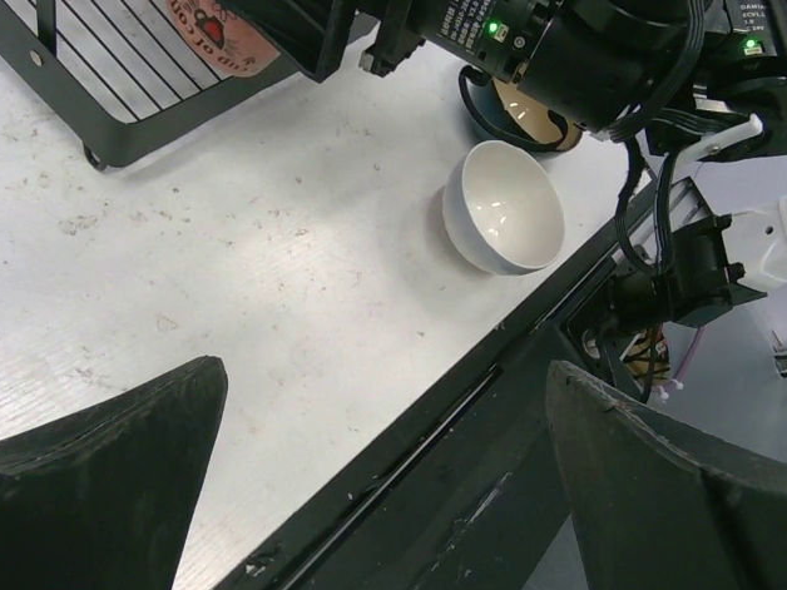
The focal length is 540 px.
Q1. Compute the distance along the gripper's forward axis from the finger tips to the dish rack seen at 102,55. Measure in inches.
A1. 11 inches

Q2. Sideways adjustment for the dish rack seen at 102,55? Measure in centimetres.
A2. 20 centimetres to the left

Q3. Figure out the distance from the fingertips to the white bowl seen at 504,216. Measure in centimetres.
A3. 38 centimetres

